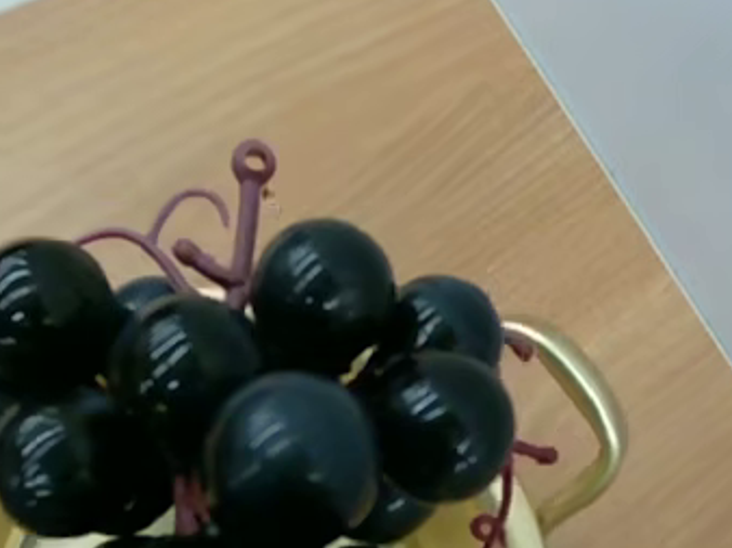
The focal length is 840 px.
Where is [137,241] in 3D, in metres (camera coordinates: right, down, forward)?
(-0.074, -0.010, 0.272)

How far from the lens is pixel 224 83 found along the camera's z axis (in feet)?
0.99

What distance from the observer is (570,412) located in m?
0.29

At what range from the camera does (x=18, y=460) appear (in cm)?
10.2

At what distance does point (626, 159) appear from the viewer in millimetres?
324

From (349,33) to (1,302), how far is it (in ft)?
0.77

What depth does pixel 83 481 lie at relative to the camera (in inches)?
4.02

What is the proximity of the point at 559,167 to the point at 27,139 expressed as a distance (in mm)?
189

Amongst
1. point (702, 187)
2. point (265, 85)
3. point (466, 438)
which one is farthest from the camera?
point (702, 187)

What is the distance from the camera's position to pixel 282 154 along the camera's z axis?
298 millimetres

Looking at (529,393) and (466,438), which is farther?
(529,393)

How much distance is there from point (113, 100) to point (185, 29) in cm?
3.7

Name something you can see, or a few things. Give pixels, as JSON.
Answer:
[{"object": "grapes", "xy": [234, 390]}]

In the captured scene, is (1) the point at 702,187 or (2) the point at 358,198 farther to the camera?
(1) the point at 702,187

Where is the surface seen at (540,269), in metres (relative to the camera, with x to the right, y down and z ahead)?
(0.063, -0.001, 0.306)

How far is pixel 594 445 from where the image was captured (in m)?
0.29

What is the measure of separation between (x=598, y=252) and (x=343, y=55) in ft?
0.39

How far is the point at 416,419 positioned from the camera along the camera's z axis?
0.10m
